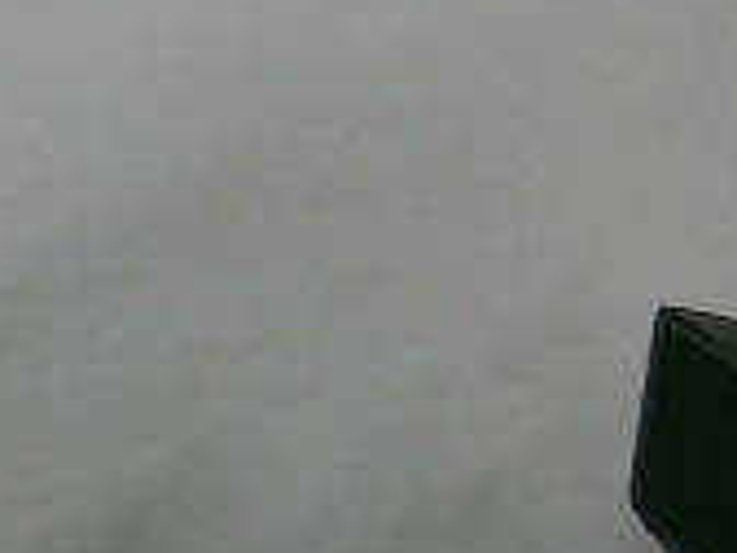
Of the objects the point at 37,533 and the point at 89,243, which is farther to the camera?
the point at 89,243

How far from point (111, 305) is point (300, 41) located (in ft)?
0.19

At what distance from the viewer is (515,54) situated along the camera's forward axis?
0.16m

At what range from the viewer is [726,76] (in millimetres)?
162

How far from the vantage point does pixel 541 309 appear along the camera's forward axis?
0.14 metres

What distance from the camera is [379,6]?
170 millimetres

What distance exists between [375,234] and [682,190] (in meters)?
0.05

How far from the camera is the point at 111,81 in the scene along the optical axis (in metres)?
0.16

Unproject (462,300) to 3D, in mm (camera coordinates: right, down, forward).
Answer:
(13, 3, 142)

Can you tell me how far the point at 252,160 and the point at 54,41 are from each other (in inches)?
1.81

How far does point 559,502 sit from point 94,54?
0.11m

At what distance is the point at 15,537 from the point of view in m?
0.12

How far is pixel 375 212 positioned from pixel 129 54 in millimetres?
54

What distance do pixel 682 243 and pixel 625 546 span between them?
0.151 ft

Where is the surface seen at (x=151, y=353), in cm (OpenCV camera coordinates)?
(-3.2, 1.1, 13.6)

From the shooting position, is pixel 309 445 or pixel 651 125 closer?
pixel 309 445

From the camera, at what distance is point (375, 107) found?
0.16m

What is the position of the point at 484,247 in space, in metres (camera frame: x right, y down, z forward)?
(0.016, -0.004, 0.146)

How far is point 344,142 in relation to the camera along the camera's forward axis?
0.509ft

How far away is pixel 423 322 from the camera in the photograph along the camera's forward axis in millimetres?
140

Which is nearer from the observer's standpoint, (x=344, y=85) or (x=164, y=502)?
(x=164, y=502)
